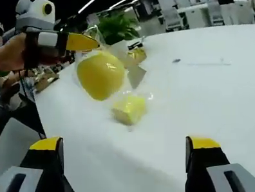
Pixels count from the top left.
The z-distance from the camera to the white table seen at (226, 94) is 29.7 cm.
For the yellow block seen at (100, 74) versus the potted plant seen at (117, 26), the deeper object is the potted plant.
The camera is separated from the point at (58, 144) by 9.6 cm.
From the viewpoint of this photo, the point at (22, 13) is 16.1 cm away.
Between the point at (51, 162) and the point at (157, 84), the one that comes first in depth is the point at (51, 162).
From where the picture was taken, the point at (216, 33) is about 66.6 cm away.
